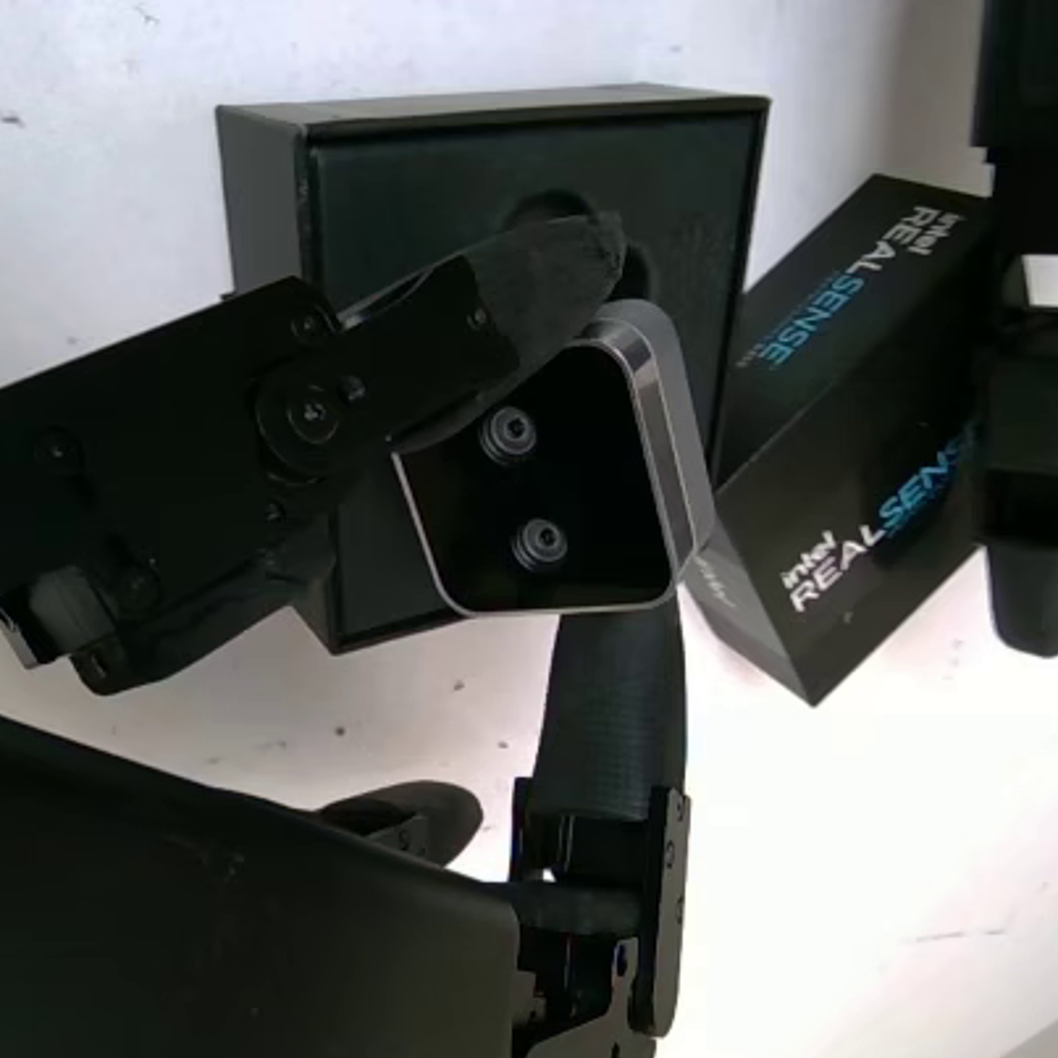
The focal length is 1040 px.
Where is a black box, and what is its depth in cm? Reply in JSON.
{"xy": [846, 426], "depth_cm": 22.1}
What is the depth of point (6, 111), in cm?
15.5
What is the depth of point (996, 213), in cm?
20.4
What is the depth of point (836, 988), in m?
0.48
